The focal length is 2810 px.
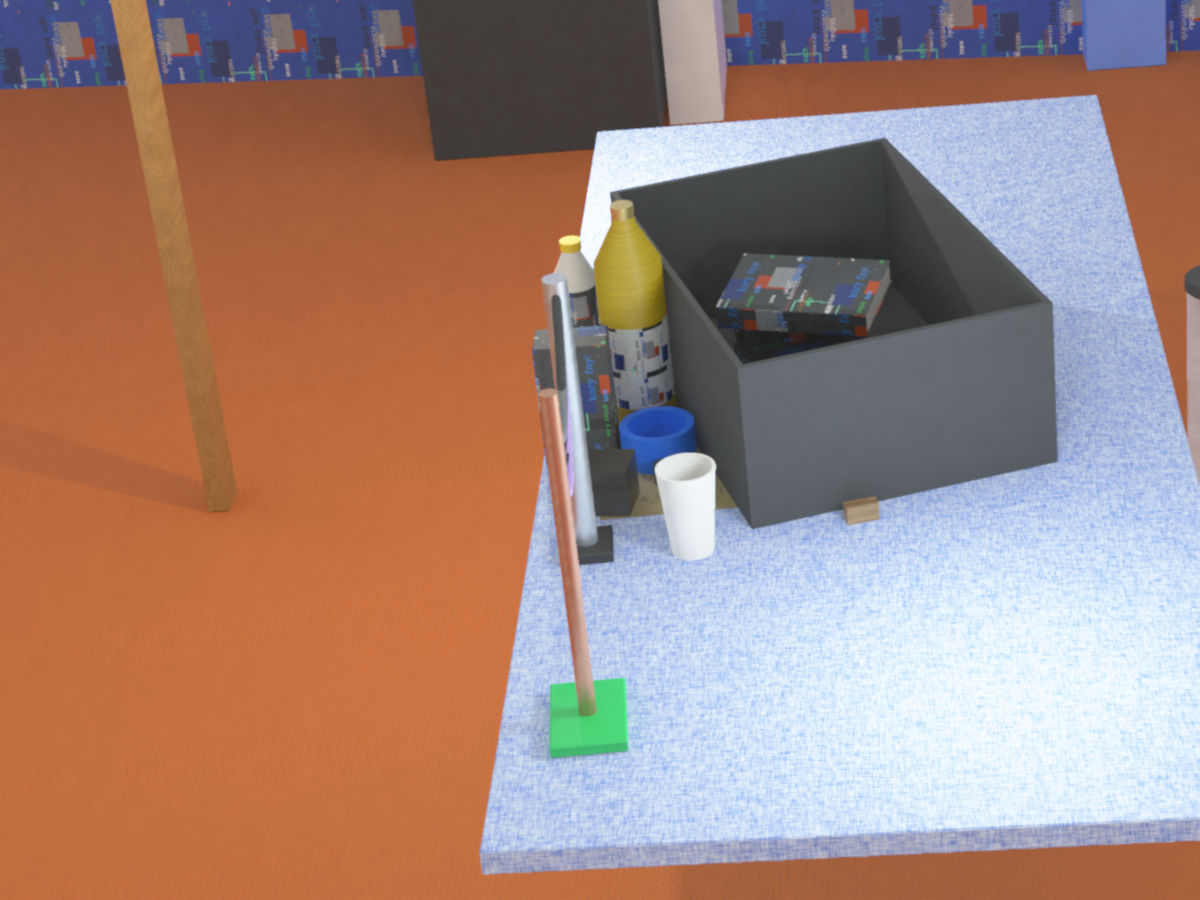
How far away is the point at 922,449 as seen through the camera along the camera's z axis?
3448 millimetres

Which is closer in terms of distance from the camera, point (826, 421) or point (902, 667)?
point (902, 667)

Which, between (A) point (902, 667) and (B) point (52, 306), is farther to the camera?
(B) point (52, 306)

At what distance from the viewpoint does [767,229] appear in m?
3.93

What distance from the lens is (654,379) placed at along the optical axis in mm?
3648

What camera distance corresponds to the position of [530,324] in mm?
5613

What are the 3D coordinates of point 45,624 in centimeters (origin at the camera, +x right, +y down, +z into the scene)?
(-93.9, 29.5, 475.8)

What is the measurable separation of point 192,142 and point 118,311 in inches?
37.13

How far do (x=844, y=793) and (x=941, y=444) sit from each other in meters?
0.66

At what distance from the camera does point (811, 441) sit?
3403 millimetres

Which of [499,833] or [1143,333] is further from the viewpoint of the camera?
[1143,333]

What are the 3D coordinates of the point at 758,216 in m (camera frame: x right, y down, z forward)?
(0.221, -0.325, 3.918)

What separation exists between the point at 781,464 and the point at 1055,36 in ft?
11.34

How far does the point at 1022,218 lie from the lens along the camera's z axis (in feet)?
13.69

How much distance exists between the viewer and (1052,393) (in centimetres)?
346.1

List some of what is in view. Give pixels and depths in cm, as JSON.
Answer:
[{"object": "book", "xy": [804, 294], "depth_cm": 370.2}, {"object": "bottle", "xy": [634, 314], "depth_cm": 359.9}]

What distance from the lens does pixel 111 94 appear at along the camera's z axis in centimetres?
706.7

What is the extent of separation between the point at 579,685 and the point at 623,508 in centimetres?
46.9
